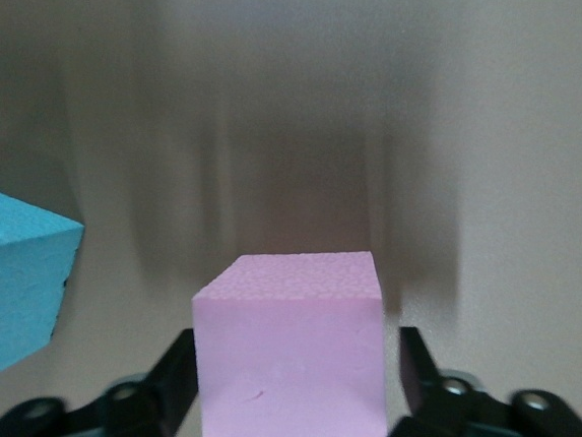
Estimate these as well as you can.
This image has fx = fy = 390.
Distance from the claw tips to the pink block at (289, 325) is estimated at 5.1 centimeters.
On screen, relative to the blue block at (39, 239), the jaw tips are lower.
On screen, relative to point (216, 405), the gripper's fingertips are higher.
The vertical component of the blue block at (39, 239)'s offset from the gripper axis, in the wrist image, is 4.2 centimeters up.
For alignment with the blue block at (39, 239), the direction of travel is left.
